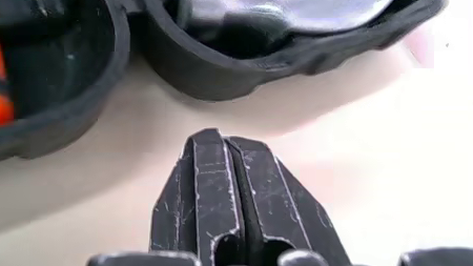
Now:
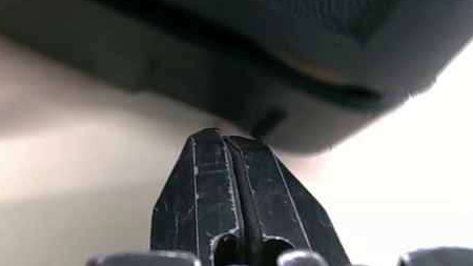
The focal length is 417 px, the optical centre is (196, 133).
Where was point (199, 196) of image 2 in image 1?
on the gripper
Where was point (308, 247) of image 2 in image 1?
on the gripper
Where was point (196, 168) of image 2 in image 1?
on the gripper
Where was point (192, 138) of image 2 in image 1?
on the gripper
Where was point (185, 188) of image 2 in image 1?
on the gripper
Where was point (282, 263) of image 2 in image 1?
on the gripper
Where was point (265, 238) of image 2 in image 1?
on the gripper
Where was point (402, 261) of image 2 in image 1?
on the gripper
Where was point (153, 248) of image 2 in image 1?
on the gripper
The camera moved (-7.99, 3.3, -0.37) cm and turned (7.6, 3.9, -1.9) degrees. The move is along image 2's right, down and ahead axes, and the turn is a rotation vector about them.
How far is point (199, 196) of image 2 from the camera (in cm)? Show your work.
Match in image 1: it moves with the camera, so can't triangulate
Depth ~ 6.6 cm
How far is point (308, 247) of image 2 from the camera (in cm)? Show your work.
Match in image 1: it moves with the camera, so can't triangulate
Depth ~ 5.8 cm
